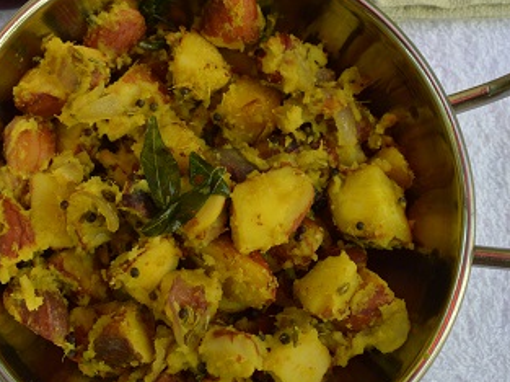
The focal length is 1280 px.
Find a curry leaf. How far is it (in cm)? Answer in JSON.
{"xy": [160, 167], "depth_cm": 39.0}
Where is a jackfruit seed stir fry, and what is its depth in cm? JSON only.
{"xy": [197, 206], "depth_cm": 38.7}
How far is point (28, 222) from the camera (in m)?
0.40
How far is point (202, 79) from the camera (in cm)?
41.5
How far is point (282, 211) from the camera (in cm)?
39.0
